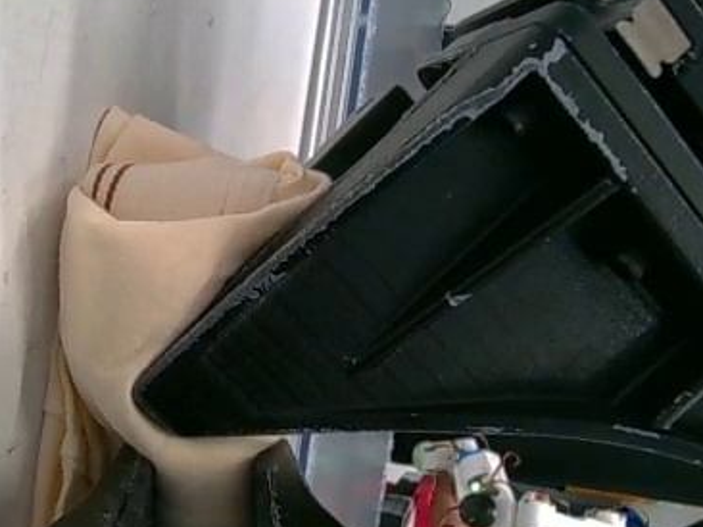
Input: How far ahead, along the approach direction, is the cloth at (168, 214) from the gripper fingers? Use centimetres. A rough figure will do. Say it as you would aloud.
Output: two centimetres
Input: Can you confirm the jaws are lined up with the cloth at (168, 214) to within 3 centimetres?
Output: no
